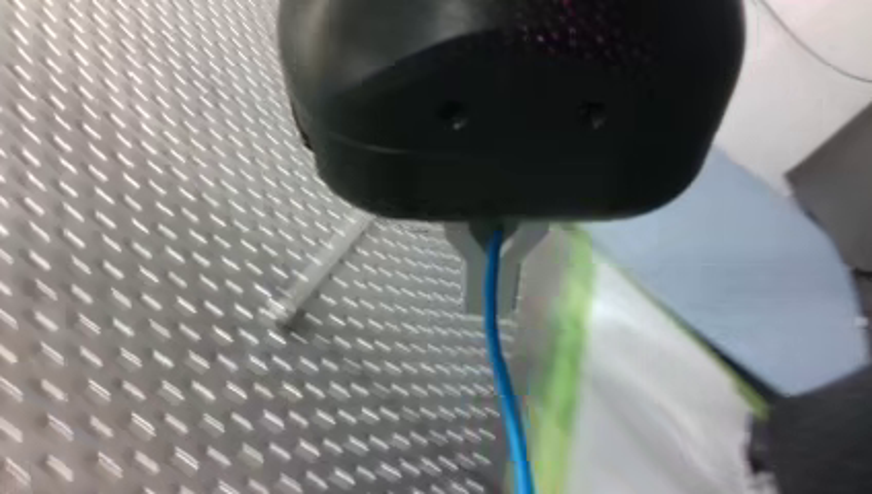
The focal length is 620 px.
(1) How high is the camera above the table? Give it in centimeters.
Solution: 22.4cm
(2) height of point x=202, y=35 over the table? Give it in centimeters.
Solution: 0.0cm
